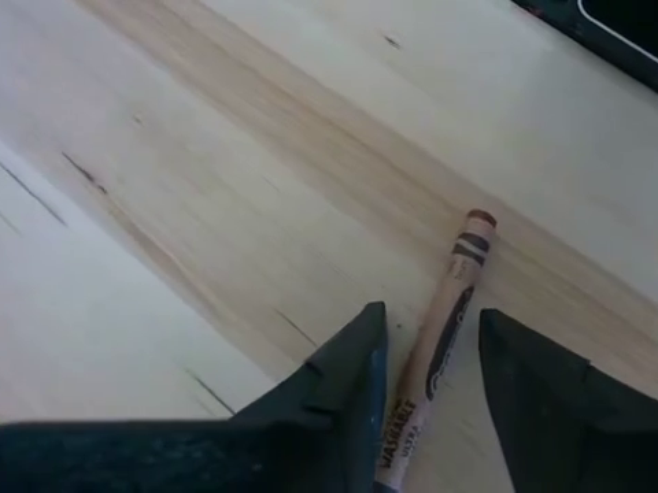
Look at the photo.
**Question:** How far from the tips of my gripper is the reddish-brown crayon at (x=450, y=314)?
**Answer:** approx. 18 mm

